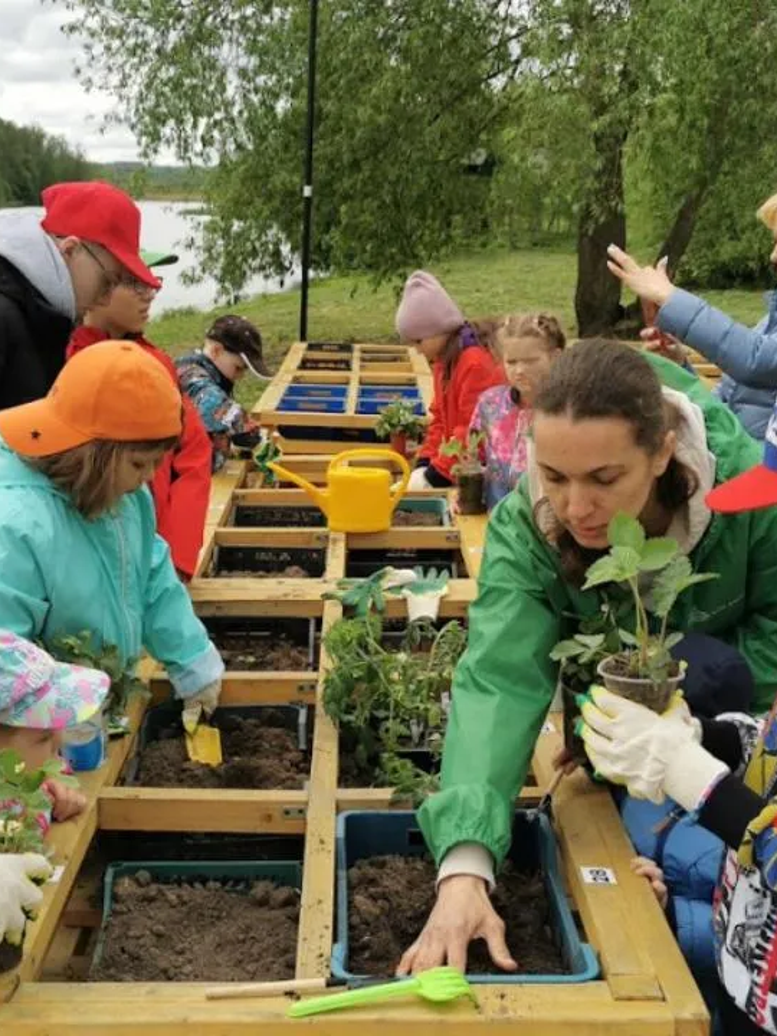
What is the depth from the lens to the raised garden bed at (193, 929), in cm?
216.6
